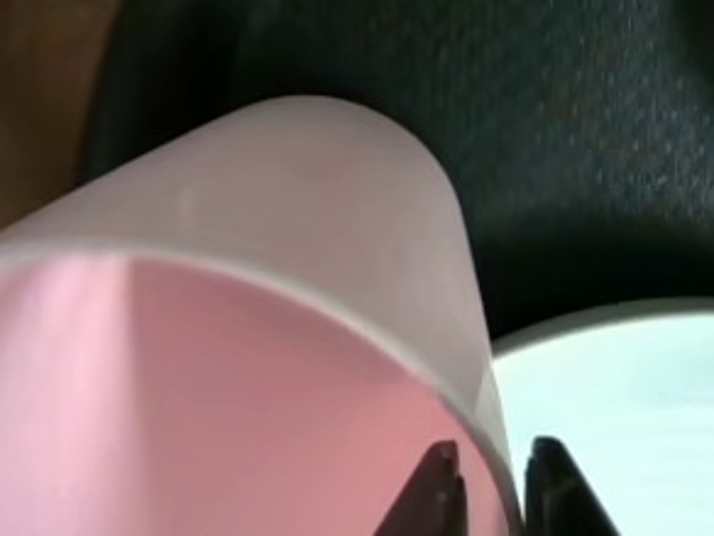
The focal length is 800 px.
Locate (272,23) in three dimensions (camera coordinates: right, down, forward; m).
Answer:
(-0.015, -0.045, 0.146)

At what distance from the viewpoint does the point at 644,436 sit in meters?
0.178

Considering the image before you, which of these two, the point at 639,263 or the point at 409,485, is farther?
the point at 639,263

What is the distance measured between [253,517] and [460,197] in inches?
2.73

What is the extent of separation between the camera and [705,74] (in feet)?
0.458

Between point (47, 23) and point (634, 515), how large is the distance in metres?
0.167

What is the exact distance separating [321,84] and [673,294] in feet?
0.278

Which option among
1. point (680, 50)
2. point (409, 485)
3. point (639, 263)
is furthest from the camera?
point (639, 263)

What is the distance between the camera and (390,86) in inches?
5.92

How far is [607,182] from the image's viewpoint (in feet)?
0.502

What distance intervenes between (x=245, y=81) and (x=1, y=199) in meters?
0.061

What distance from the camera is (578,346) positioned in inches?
6.26

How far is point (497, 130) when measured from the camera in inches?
5.97

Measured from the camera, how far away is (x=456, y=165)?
0.512 feet

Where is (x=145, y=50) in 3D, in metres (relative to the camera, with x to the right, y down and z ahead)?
(-0.034, -0.036, 0.136)

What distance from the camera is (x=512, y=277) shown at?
6.54 inches

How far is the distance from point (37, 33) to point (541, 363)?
4.59 inches

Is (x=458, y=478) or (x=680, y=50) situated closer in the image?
(x=458, y=478)

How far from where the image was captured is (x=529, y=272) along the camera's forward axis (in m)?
0.165

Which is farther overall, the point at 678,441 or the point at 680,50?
the point at 678,441

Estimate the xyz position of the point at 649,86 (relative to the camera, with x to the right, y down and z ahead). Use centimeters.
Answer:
(5.5, -3.4, 14.3)

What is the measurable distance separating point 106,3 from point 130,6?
0.084ft

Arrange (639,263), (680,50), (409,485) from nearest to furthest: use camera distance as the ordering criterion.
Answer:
(409,485) → (680,50) → (639,263)
